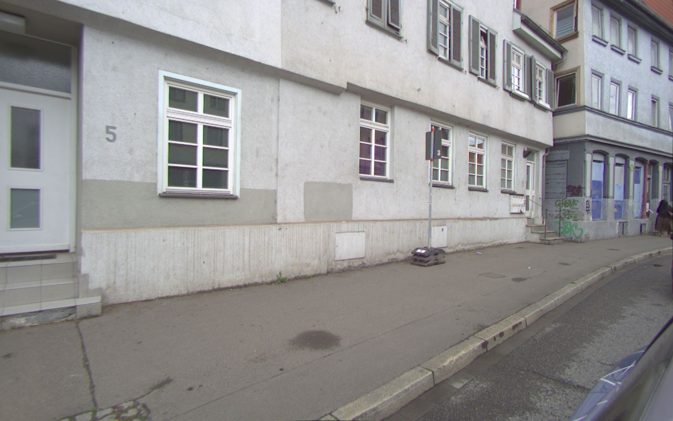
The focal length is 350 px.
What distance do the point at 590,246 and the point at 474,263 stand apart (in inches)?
249

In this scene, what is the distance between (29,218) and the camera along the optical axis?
4.71 metres

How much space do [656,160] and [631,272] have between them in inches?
505

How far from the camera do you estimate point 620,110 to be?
1479 centimetres

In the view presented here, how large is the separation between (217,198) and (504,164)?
10.1m

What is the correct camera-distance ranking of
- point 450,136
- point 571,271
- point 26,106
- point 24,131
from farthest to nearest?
point 450,136 > point 571,271 > point 24,131 > point 26,106

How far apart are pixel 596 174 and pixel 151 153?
1592 centimetres

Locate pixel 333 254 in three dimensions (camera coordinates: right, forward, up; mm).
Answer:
(23, 6710, -887)

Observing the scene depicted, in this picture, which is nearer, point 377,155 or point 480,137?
point 377,155

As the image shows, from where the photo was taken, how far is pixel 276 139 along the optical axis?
6.06m

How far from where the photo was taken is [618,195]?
1479 cm

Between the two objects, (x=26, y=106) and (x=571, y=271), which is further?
(x=571, y=271)

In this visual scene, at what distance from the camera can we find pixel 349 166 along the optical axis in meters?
7.13

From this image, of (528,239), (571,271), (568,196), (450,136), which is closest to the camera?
(571,271)

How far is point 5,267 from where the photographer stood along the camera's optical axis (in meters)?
3.93

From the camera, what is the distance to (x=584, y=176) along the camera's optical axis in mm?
13265

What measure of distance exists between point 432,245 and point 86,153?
22.1 ft

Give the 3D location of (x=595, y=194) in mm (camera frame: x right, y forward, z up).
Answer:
(10495, 13874, 440)

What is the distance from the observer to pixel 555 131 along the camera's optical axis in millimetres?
13887

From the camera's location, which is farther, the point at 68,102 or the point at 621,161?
the point at 621,161

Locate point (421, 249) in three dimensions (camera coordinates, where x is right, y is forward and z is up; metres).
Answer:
(2.00, 7.77, -0.93)

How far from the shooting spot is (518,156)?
12.3 metres

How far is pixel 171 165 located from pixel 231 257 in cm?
157
